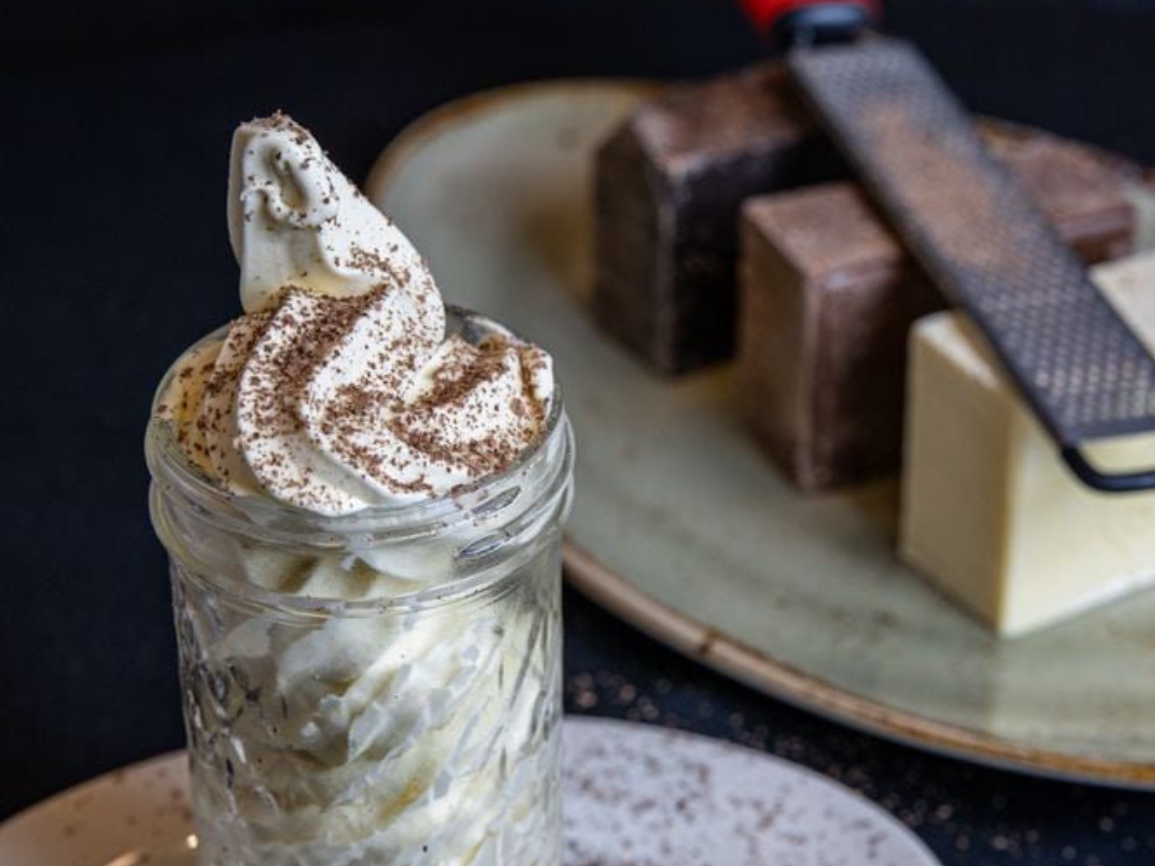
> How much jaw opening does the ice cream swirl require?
Looks like 2.8 inches.
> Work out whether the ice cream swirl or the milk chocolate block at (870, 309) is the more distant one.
The milk chocolate block is farther.
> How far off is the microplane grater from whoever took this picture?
32.0 inches from the camera.
